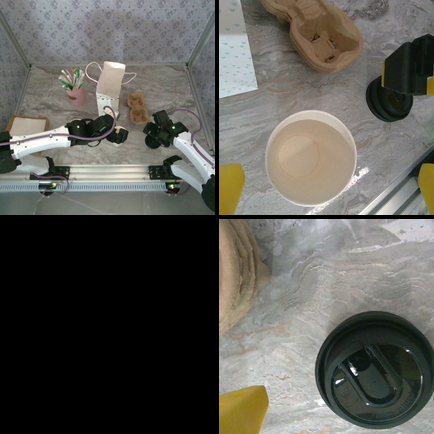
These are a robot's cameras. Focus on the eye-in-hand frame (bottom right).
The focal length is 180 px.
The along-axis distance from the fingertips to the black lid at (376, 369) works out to 23 mm.
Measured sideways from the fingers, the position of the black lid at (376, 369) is 17 mm to the right.
